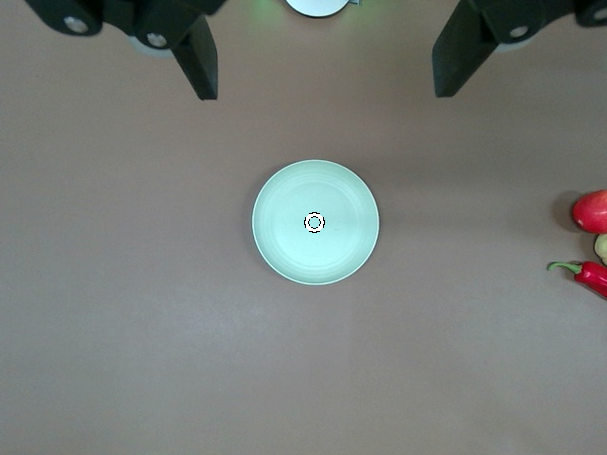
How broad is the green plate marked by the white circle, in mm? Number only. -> 226
